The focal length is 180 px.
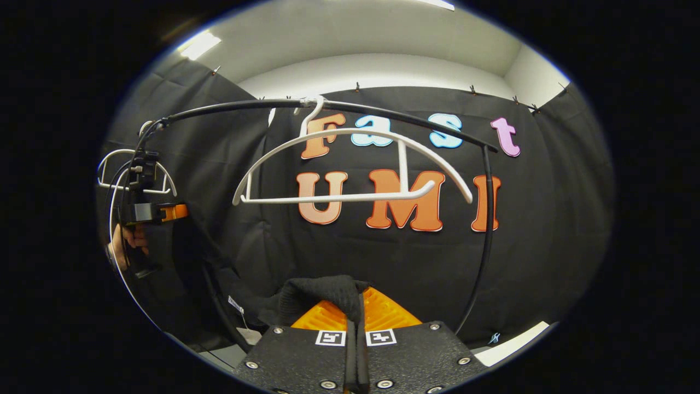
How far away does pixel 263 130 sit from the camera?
1.102m

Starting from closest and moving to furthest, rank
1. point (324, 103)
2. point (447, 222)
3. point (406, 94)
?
point (324, 103), point (447, 222), point (406, 94)

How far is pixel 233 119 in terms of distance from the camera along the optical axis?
0.849 meters

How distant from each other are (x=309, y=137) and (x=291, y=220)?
908 millimetres

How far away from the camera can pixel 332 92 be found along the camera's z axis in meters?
1.050

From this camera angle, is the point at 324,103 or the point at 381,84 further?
the point at 381,84

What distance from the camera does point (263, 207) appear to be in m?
1.041

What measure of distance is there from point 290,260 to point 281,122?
3.679 feet

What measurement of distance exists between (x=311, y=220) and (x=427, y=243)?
25.40 inches

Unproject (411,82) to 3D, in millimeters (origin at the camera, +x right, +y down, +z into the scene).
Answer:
(405, -909, 872)

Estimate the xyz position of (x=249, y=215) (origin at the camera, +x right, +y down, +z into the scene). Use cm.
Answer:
(-65.9, 10.7, 98.8)

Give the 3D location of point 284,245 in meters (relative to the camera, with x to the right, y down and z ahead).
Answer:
(-0.432, 0.328, 1.041)

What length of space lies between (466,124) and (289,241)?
1.312 metres

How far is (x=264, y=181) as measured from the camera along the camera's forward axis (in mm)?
1060

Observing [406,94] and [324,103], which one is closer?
[324,103]

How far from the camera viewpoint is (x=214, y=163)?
77.4 cm

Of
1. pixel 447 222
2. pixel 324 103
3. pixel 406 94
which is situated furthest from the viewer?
pixel 406 94

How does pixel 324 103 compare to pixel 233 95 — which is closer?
pixel 324 103

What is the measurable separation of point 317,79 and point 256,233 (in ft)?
4.881

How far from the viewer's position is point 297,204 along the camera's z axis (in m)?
1.052

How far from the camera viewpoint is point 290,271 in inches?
39.77

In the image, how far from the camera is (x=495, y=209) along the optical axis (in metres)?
0.642

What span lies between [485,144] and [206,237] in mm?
1280
